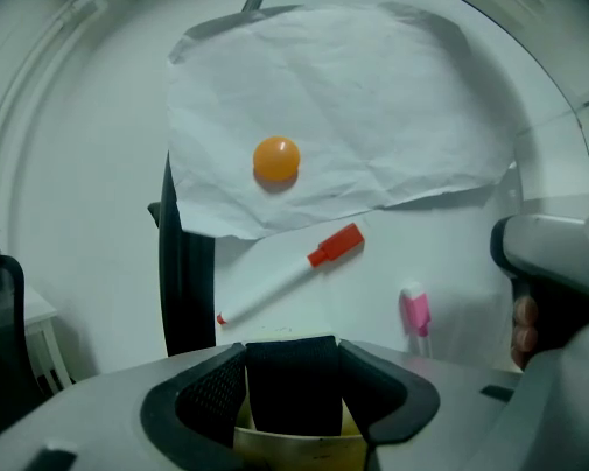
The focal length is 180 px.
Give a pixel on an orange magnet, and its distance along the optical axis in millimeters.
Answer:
(277,157), 106 millimeters

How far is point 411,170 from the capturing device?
0.107 m

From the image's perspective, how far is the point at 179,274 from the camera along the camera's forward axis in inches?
4.25

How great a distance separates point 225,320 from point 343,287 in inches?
3.25

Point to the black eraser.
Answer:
(292, 396)

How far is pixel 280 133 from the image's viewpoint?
10.9 centimetres

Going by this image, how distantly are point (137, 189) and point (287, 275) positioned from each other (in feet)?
0.493

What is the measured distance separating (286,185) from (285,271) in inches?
2.12

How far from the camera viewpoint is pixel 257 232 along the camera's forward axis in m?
0.109

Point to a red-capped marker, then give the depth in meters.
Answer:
(285, 278), 0.110 meters

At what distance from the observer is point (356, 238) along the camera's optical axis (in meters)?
0.106

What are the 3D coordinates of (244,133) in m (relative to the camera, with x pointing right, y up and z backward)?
(-0.033, 0.069, -0.108)

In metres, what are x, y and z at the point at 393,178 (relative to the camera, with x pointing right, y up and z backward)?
(0.066, 0.039, -0.108)

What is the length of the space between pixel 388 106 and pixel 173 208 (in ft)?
0.548

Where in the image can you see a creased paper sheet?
[376, 88]

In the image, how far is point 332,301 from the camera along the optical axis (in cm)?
10.8

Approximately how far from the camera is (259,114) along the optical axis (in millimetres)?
109

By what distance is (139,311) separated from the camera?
120mm
